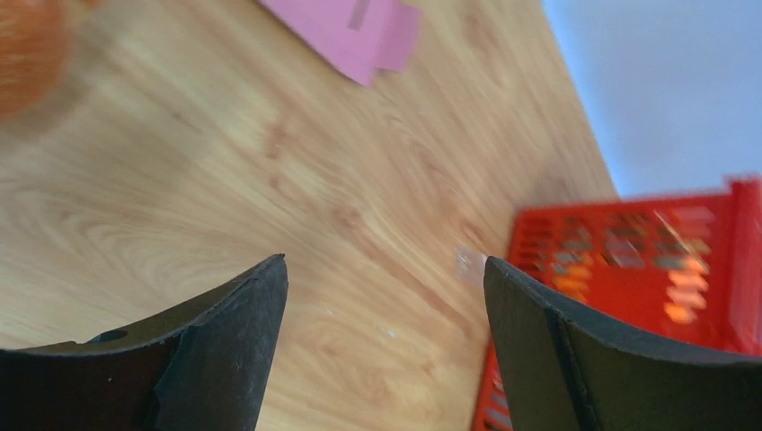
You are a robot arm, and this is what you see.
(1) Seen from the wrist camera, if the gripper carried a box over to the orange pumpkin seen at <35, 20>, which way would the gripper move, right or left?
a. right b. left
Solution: b
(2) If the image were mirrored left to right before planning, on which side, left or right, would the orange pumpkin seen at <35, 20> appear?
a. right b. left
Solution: a
